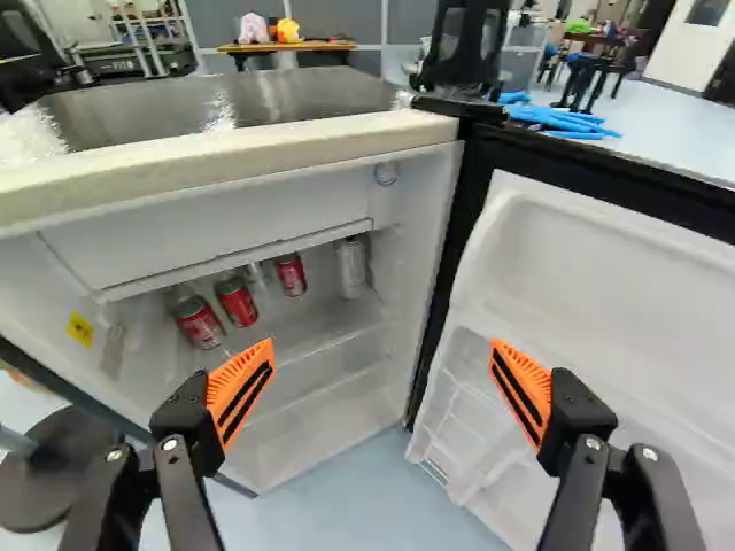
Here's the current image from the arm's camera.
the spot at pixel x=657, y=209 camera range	18.7 cm
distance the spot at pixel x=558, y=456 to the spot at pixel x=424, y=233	29.6 cm
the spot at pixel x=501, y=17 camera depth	131.1 cm
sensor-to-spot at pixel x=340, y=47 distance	211.0 cm
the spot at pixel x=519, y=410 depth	14.1 cm
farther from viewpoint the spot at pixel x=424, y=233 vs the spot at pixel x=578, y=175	the spot at pixel x=424, y=233
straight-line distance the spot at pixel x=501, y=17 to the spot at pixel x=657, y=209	174.3 cm
